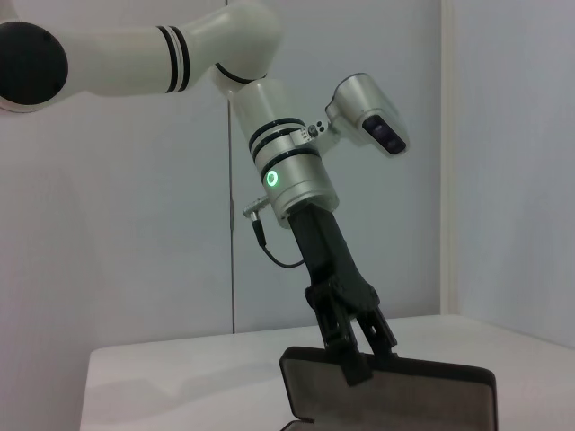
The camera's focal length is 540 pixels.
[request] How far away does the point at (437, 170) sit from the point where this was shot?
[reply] 94.6 centimetres.
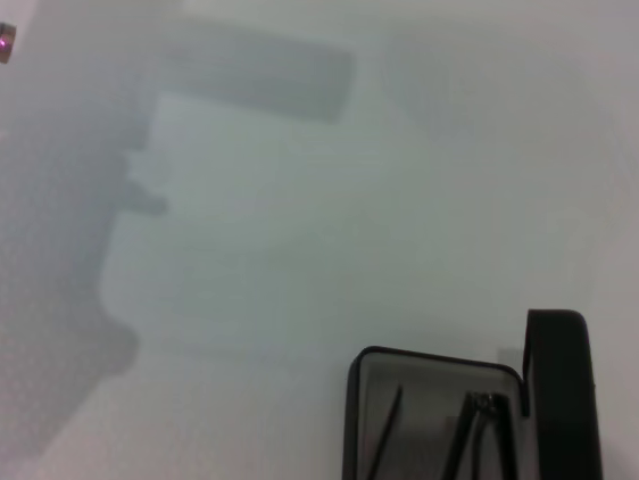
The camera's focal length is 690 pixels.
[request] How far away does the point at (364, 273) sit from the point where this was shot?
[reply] 33.0 centimetres.
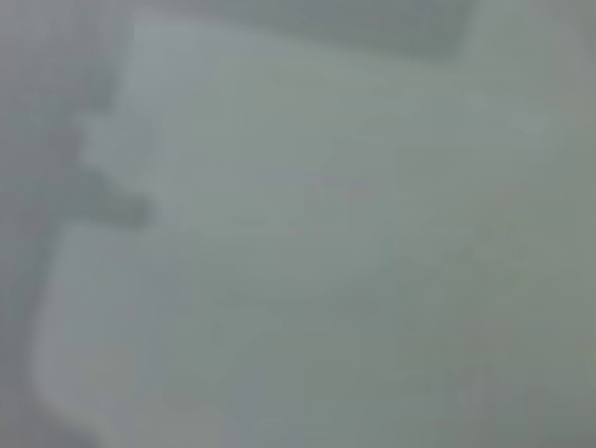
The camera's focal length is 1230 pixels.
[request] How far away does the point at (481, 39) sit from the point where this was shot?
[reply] 34.0 centimetres.
